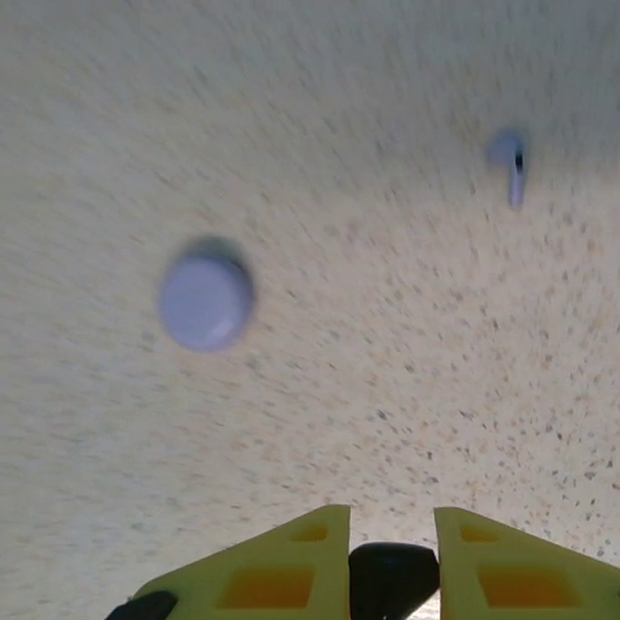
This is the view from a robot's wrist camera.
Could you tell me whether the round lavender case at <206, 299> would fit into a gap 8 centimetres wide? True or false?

True

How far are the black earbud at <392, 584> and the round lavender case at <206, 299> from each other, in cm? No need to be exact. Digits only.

20

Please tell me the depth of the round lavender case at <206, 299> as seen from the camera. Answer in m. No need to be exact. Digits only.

0.26

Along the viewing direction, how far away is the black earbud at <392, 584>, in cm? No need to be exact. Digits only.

9

